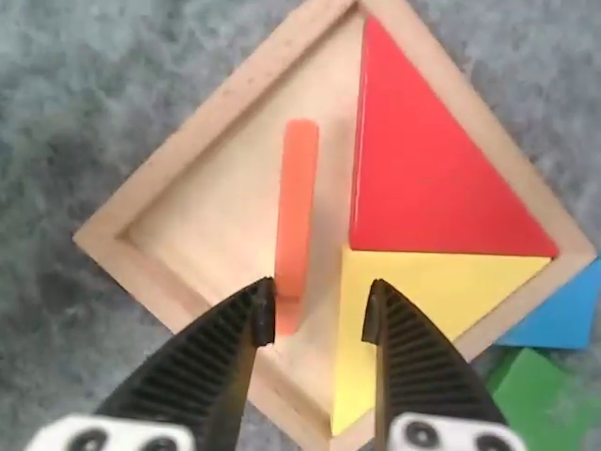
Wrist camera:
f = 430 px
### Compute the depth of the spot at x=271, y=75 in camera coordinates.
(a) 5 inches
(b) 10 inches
(a) 5 inches

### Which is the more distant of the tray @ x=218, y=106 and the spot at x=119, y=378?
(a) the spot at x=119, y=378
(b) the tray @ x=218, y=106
(a) the spot at x=119, y=378

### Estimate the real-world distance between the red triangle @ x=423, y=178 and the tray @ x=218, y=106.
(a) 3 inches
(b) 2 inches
(a) 3 inches

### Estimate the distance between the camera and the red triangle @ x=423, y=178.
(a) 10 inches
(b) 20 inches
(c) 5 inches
(c) 5 inches

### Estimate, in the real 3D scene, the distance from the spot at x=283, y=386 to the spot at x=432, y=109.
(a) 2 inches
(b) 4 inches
(b) 4 inches

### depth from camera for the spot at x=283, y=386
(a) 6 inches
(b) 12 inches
(a) 6 inches

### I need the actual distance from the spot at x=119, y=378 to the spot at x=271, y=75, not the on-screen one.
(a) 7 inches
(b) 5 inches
(b) 5 inches

